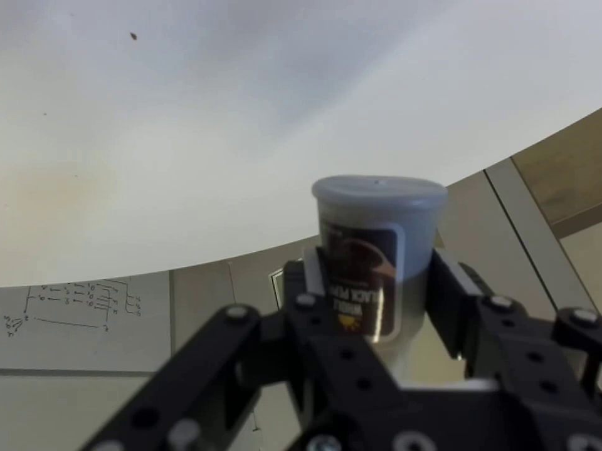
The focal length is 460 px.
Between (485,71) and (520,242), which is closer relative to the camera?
(485,71)

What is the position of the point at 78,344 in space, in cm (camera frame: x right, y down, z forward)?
(-56.9, 30.3, 116.0)

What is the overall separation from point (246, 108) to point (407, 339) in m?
0.158

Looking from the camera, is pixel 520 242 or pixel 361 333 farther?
pixel 520 242

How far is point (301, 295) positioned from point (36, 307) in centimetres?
118.5

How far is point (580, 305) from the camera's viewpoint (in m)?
1.134

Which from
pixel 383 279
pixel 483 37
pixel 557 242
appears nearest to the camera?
pixel 383 279

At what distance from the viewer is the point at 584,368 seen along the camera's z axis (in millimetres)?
118

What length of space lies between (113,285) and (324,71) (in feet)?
3.948

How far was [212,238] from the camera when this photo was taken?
14.84 inches

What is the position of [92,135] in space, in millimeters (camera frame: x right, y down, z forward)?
(-115, -50, 252)

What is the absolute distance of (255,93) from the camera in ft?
0.815

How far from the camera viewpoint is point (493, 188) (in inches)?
53.19

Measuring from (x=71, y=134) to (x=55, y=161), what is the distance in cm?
2.6

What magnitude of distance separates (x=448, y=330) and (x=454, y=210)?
1.289m

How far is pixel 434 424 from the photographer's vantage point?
79mm

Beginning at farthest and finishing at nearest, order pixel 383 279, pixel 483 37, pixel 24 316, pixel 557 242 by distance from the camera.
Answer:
pixel 557 242 > pixel 24 316 > pixel 483 37 > pixel 383 279

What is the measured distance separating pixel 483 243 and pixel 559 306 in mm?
244

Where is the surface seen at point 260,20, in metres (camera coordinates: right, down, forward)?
(-0.019, -0.094, 0.211)

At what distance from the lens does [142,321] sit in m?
1.332

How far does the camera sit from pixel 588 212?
2.240 m

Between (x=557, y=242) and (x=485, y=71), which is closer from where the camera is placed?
(x=485, y=71)

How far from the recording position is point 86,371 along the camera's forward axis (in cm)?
115.3
